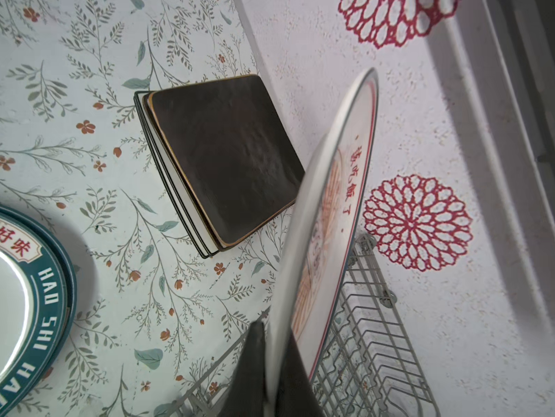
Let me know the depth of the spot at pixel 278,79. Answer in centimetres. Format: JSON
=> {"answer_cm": 51.4}
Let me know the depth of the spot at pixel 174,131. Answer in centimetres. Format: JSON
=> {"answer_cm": 28.6}
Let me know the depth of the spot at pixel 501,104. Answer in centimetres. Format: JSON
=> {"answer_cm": 30.4}
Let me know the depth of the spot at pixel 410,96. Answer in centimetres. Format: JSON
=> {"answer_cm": 36.7}
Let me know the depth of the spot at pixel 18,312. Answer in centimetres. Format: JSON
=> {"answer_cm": 20.1}
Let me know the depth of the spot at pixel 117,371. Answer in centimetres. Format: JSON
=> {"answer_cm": 25.1}
